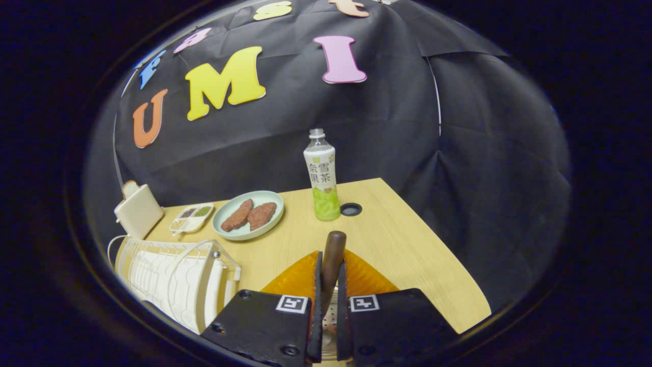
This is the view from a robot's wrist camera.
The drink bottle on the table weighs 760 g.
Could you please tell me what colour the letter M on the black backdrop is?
The letter M is yellow.
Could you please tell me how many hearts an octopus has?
An octopus has three hearts.
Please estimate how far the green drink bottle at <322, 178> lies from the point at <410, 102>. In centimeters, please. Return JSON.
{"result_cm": 51.8}
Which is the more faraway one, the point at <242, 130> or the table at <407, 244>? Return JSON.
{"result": "point at <242, 130>"}
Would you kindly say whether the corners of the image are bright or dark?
The corners of the image are dark, surrounding a rounded fisheye view.
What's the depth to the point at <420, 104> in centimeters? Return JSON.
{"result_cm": 49.0}
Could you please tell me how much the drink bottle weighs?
The drink bottle weighs 760 g.
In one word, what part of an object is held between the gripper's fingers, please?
Handle
